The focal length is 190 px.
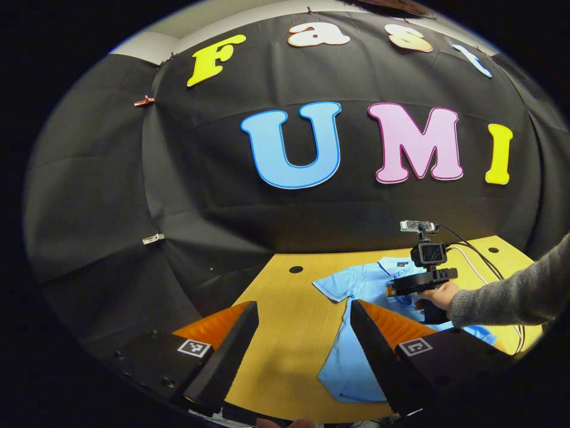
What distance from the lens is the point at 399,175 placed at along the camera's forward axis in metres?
0.542

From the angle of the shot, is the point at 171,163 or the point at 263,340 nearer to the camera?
the point at 263,340

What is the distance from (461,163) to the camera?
0.444 meters

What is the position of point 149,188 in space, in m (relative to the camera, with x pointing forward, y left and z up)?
(0.631, 0.562, 0.122)

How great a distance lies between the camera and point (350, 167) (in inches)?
22.87

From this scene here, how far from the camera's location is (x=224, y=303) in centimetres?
80.6

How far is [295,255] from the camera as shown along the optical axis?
824mm

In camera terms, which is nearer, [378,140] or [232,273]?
[378,140]

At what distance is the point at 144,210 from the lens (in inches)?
24.19

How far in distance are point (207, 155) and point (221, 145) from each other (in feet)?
0.255

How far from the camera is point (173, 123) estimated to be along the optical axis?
2.098ft

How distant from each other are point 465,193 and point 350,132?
51.7 cm

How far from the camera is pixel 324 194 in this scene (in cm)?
64.2

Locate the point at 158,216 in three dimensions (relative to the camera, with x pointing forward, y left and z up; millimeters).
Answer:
(660, 526, -6)

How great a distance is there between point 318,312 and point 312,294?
89 millimetres

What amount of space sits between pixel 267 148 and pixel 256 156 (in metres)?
0.051

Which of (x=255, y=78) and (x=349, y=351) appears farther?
(x=255, y=78)
